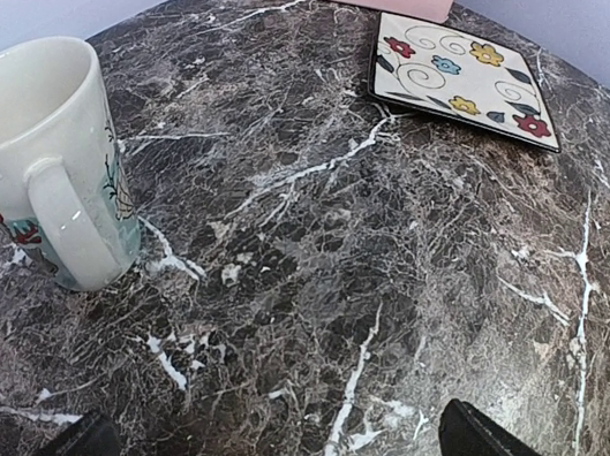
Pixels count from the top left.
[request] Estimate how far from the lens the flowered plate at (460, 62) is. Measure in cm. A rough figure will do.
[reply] About 42 centimeters.
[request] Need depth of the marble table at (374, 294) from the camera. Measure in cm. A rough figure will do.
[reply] About 25 centimeters.
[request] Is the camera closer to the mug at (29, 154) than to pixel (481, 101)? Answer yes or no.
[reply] Yes.
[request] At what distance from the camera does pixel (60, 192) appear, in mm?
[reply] About 126 millimeters.
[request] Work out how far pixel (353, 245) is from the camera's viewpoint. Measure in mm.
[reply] About 272 millimeters.
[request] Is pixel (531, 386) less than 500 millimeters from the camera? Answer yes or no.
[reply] Yes.
